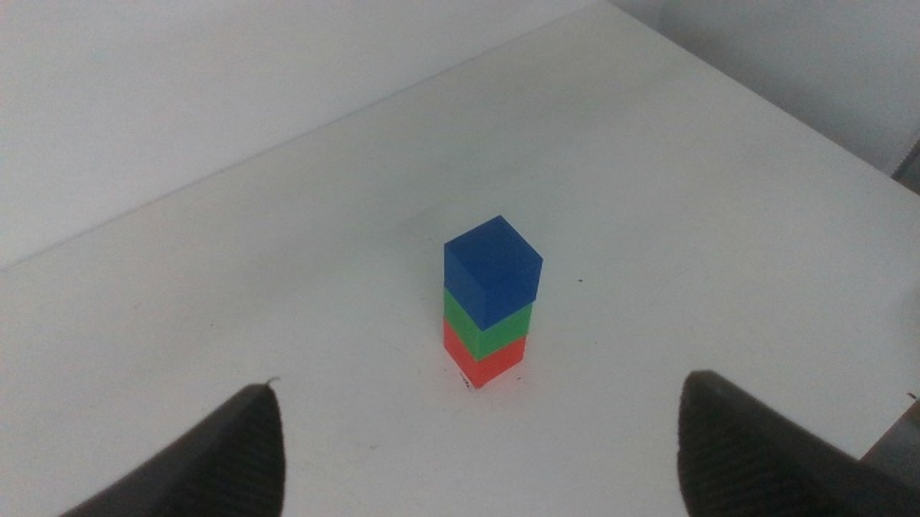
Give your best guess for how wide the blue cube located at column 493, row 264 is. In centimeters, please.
Edge to edge, the blue cube located at column 493, row 264 spans 6.8 cm.
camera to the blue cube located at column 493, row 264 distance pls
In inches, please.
The range from the camera to the blue cube located at column 493, row 264 is 17.6 in.
